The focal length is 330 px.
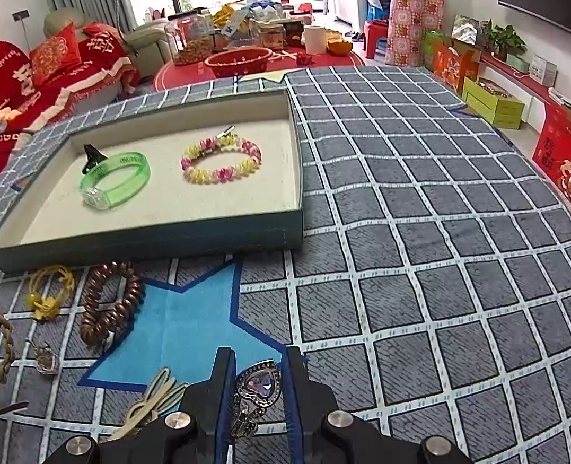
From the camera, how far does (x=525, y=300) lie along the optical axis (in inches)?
6.98

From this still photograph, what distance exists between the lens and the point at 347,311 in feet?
0.606

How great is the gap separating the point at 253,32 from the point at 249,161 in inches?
44.68

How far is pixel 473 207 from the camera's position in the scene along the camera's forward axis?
0.243 m

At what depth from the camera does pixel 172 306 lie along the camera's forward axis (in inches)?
7.62

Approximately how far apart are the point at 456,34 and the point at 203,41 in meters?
2.096

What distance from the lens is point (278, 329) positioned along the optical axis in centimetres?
18.0

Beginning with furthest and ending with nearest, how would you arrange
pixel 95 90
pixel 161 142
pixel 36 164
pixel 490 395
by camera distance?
1. pixel 95 90
2. pixel 36 164
3. pixel 161 142
4. pixel 490 395

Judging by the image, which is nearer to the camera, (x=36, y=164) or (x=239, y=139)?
(x=239, y=139)

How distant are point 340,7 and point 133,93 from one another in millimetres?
2989

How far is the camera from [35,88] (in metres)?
1.576

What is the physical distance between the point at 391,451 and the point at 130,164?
34.7cm

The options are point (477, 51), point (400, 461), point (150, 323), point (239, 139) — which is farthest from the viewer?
point (477, 51)

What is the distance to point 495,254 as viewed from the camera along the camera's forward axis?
207 mm

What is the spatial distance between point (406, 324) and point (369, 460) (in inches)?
5.07

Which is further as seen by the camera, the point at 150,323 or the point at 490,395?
the point at 150,323

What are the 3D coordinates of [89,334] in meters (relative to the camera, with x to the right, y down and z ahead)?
(-0.120, 0.060, 0.167)

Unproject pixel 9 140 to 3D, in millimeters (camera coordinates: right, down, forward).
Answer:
(-1026, -399, 878)

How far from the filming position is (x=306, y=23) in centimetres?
127.7

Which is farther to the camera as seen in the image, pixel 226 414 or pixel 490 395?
pixel 490 395

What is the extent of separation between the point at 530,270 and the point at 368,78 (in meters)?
0.382

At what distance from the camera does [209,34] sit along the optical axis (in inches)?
44.23

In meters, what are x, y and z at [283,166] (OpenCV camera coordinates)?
(-0.001, -0.059, 0.291)
